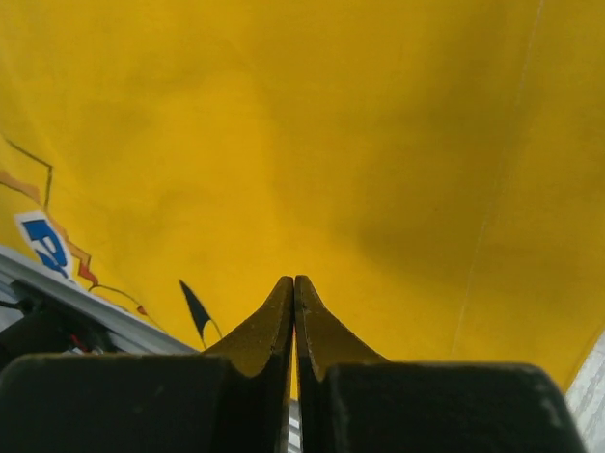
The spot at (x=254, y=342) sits 3.3 in from the camera.
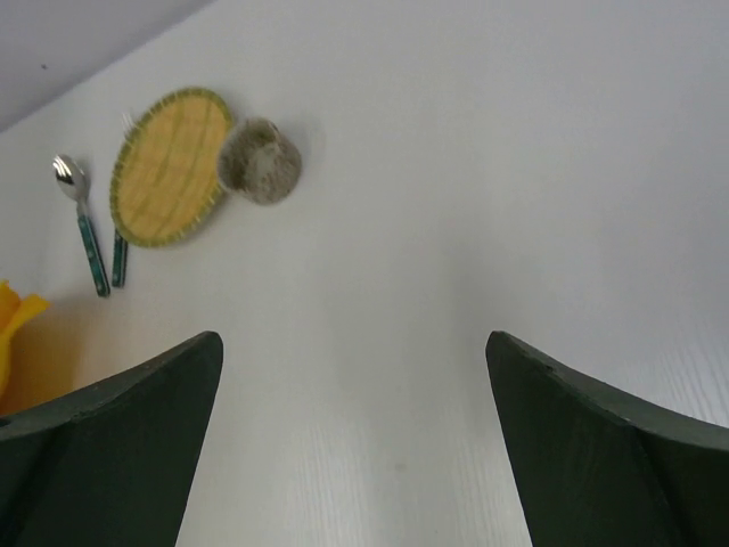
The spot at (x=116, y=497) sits 3.3 in from the camera.
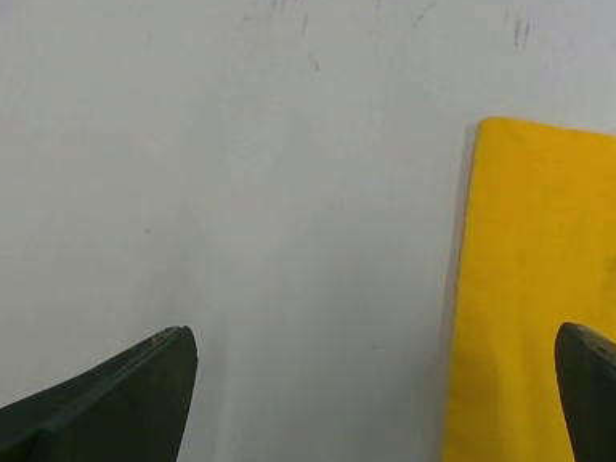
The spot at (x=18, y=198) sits 8.9 in from the camera.
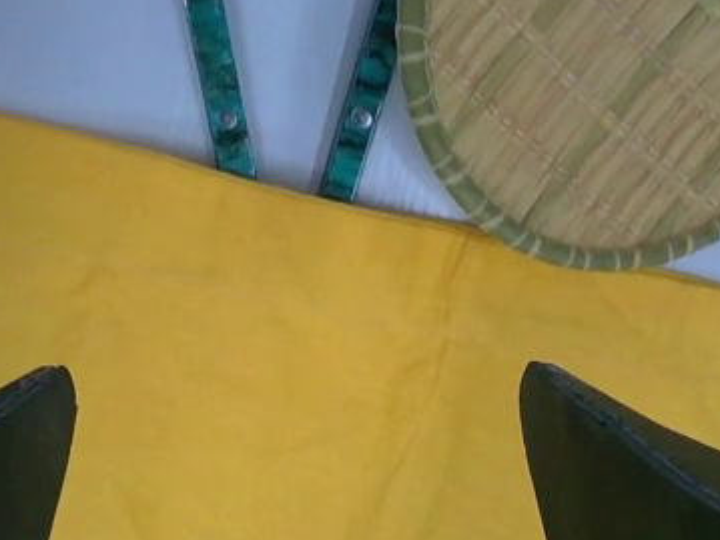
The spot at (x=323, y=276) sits 11.5 in from the camera.
